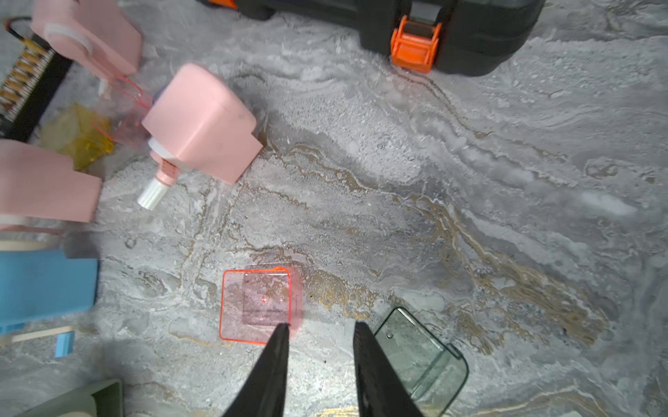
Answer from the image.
Which lies at the greater depth: the grey-green tray @ (419, 357) or the pink translucent tray @ (258, 307)?
=> the pink translucent tray
please estimate depth for the yellow tray @ (80, 135)
=> About 10.1 inches.
What is the depth value of the spot at (260, 316)?
=> Estimated at 8.3 inches.
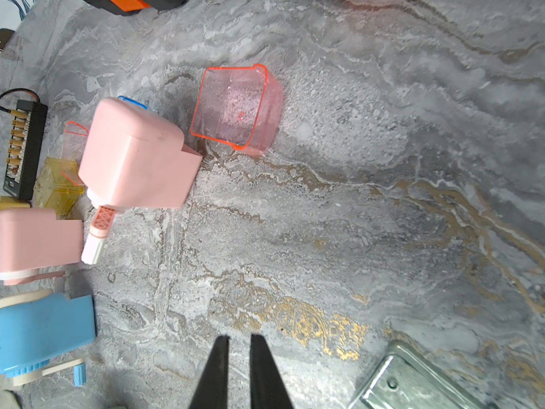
Which lies at the greater depth: the spot at (503, 49) or the yellow tray @ (58, 185)?
=> the yellow tray @ (58, 185)
please estimate depth for the spot at (316, 90)
=> About 7.7 inches.
What is the depth value of the spot at (532, 94)?
=> Estimated at 5.8 inches.
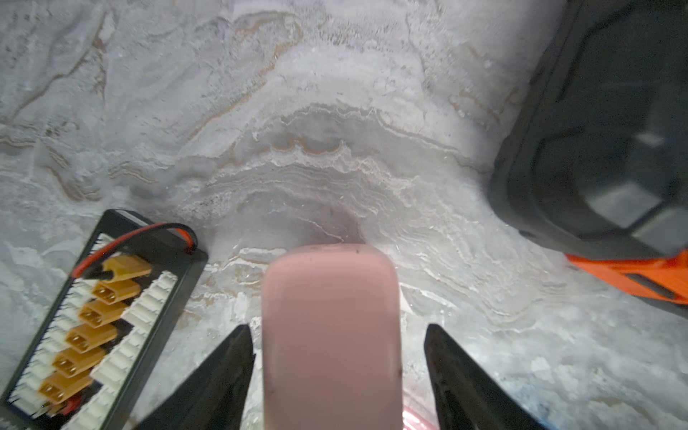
Which lies at the greater depth: the connector board @ (93, 327) or the pink pencil sharpener @ (331, 335)?
=> the connector board
please estimate depth for the spot at (110, 310)
=> About 5.6 inches.
What is the depth value of the spot at (443, 401)?
=> Estimated at 3.3 inches.
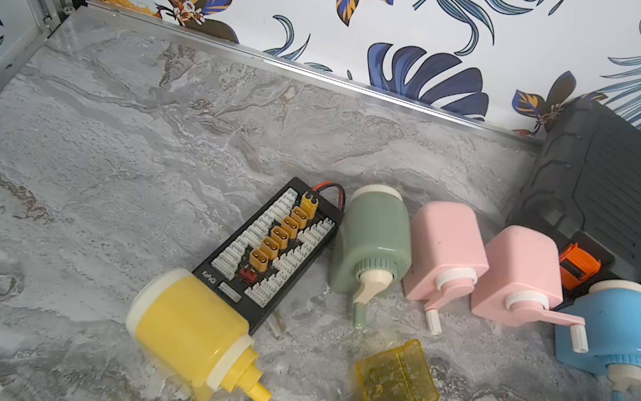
Which lies at the greater depth: the spot at (155, 288) or the green sharpener @ (375, 244)?
=> the green sharpener @ (375, 244)
please estimate depth for the connector board @ (273, 249)
=> About 13.2 inches.
What is the depth value of the spot at (218, 18)?
=> Estimated at 20.8 inches.
